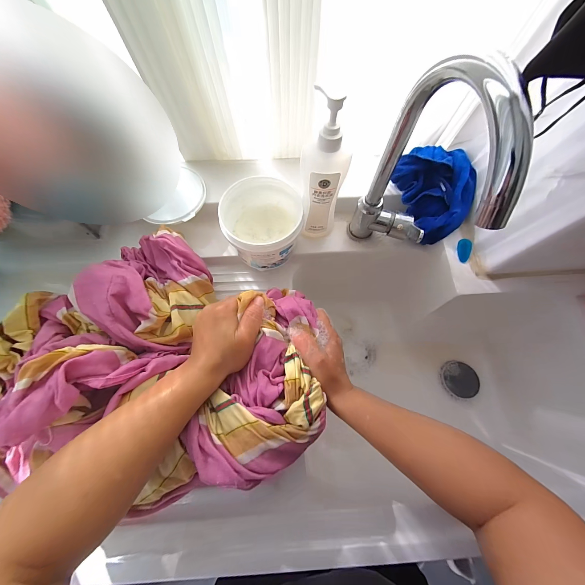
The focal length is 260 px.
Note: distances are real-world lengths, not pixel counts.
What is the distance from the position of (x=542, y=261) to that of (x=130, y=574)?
79.3 cm

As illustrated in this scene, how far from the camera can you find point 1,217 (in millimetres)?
288

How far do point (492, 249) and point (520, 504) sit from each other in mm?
319

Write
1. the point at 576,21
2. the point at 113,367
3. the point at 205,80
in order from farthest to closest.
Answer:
the point at 205,80 → the point at 113,367 → the point at 576,21

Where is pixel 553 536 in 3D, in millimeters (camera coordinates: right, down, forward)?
(219, 204, 217)

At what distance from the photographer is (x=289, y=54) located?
32.5 centimetres

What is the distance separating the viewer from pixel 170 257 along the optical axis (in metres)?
0.386

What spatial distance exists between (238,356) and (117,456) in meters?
0.131

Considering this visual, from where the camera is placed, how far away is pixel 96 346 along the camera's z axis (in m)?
0.300

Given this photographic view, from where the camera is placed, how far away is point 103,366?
289 mm

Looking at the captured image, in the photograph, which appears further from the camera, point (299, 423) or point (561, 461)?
point (561, 461)

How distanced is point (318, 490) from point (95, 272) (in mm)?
494

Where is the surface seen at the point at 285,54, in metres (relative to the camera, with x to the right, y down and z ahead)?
(-0.009, -0.298, 0.324)

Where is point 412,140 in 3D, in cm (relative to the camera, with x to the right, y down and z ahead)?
(22.7, -28.8, 49.2)

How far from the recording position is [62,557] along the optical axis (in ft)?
0.638

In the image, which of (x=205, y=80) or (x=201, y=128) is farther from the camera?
(x=201, y=128)

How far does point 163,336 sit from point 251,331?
142 mm

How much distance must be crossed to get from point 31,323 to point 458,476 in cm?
53.6

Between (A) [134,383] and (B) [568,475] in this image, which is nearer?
(A) [134,383]

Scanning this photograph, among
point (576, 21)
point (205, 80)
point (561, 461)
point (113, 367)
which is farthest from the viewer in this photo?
point (561, 461)

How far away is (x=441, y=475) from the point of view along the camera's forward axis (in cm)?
25.1

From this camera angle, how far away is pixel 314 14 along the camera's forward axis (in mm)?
292

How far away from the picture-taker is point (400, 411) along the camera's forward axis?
29.1 centimetres
